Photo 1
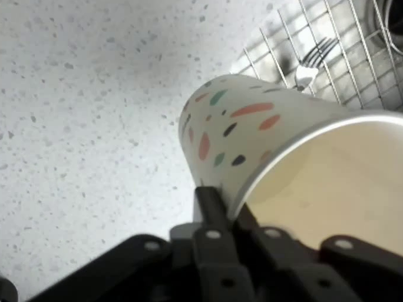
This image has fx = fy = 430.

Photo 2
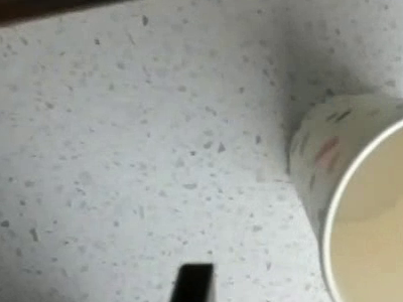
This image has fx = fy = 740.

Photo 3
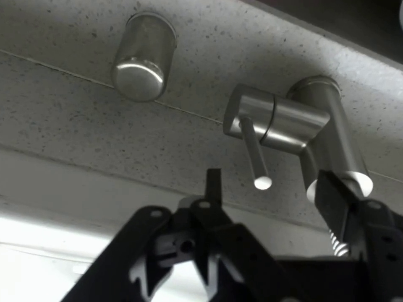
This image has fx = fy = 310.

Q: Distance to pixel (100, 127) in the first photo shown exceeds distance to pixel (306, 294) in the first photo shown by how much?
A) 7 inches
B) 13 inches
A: A
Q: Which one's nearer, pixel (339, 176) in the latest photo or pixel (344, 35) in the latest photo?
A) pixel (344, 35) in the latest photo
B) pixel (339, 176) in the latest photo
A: B
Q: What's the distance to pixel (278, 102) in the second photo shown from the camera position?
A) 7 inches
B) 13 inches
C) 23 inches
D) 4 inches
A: B
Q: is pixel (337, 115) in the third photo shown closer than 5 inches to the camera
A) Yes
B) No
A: B
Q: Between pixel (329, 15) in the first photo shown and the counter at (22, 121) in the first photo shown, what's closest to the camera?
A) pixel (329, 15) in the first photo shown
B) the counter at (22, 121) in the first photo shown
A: B
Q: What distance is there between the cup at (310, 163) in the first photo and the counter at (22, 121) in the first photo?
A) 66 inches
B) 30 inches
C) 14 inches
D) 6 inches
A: D
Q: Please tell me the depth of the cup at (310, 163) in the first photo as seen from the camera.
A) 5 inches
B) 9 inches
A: B
